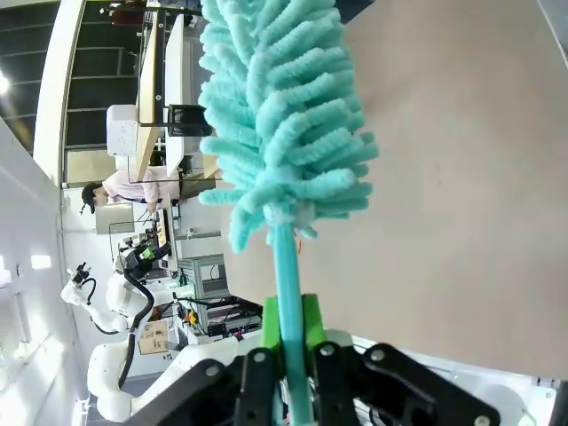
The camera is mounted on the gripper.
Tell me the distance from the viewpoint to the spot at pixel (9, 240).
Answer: 2.474 m
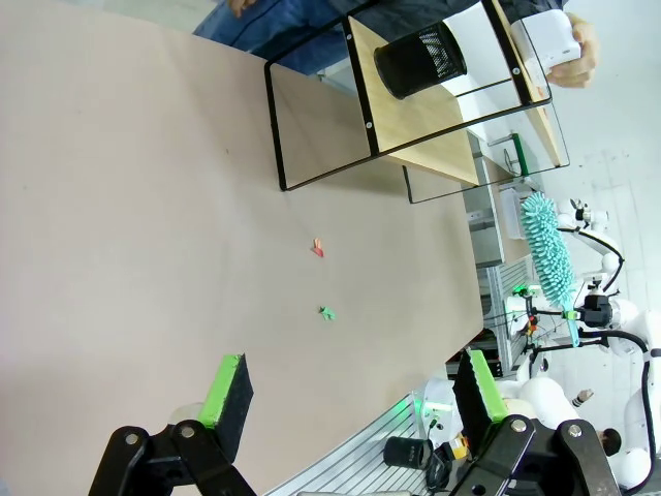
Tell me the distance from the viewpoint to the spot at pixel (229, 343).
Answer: 0.403 m
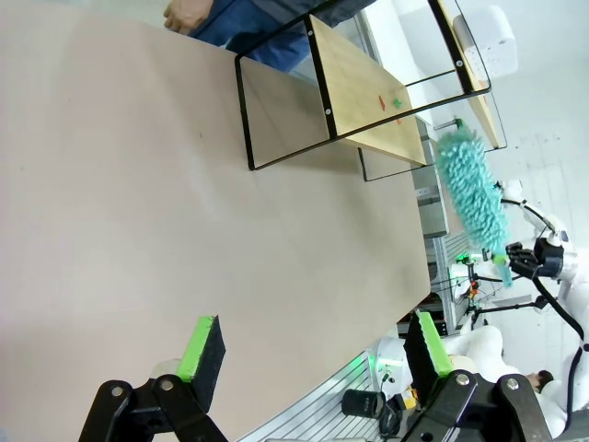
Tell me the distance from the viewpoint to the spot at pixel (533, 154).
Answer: 2.868 m
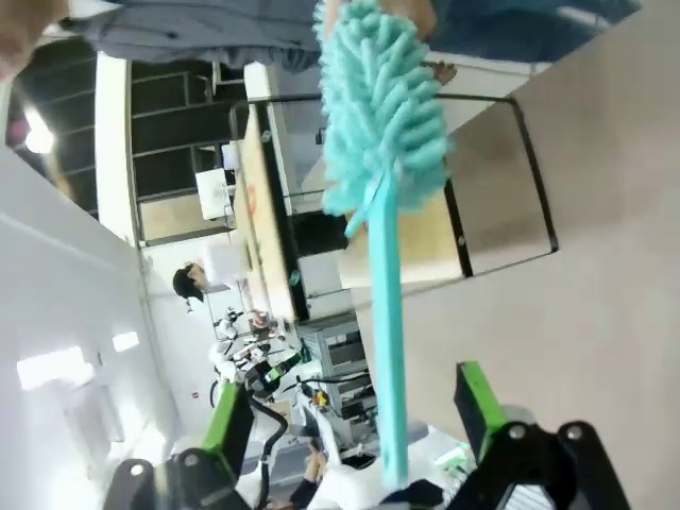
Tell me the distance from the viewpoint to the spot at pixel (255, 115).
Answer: 0.335 m
